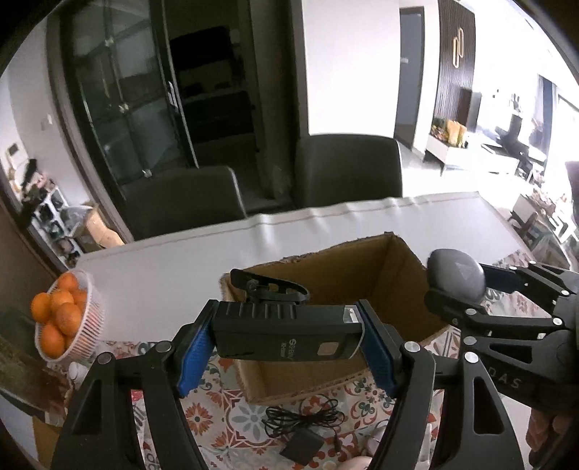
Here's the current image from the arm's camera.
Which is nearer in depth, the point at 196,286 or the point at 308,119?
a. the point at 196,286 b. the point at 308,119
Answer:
a.
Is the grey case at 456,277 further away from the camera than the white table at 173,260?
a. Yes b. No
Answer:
b.
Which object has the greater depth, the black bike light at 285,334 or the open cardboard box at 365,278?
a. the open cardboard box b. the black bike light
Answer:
a.
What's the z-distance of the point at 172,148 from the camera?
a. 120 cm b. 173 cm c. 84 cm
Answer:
a.
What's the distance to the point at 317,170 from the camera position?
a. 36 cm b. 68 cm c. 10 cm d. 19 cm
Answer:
b.
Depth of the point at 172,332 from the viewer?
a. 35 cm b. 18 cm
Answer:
a.
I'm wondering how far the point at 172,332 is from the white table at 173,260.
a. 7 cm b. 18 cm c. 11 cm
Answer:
b.
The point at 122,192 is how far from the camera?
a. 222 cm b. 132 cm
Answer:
b.
